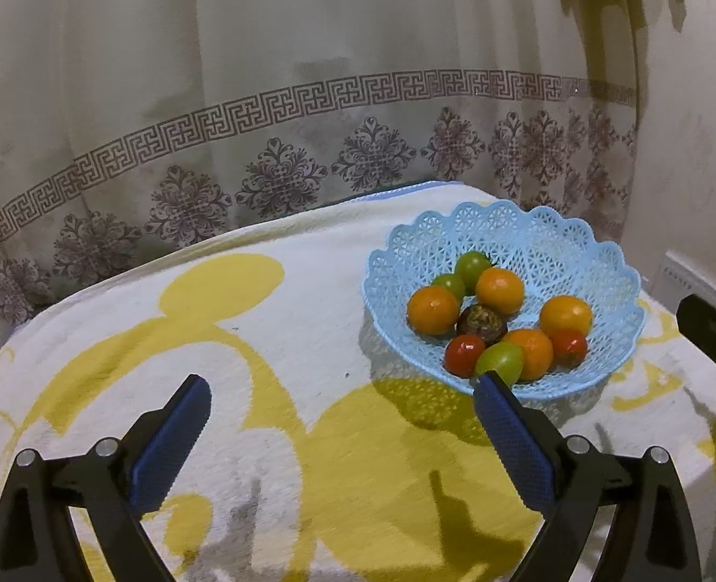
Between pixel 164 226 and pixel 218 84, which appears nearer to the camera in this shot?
pixel 218 84

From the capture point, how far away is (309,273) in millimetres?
347

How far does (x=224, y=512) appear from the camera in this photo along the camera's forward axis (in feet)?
0.522

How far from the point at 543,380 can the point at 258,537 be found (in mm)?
202

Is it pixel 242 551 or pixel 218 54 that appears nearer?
pixel 242 551

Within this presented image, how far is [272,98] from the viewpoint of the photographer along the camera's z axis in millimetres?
398

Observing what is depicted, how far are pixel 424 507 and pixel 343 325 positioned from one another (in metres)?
0.163

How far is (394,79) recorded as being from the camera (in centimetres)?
44.1

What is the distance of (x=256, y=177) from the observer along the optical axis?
1.487 feet

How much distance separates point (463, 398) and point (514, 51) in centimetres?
51.4

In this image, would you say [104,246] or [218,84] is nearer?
[218,84]

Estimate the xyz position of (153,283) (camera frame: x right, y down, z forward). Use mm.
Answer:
(-262, -8, 372)

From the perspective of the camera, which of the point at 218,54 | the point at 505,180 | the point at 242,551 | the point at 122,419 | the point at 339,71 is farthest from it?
the point at 505,180

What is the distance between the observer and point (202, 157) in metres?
0.412

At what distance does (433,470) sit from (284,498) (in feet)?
0.295

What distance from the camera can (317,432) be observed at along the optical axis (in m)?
0.205

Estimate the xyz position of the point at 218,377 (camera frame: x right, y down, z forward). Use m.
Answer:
(-0.111, 0.070, 0.246)

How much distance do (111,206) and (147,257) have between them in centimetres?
10.5

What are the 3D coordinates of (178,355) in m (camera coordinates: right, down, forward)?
(-0.161, 0.059, 0.267)

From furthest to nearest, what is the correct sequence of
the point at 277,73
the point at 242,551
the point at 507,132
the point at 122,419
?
1. the point at 507,132
2. the point at 277,73
3. the point at 122,419
4. the point at 242,551

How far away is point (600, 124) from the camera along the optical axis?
646mm

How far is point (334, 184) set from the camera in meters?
0.523

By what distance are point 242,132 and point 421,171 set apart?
12.16 inches
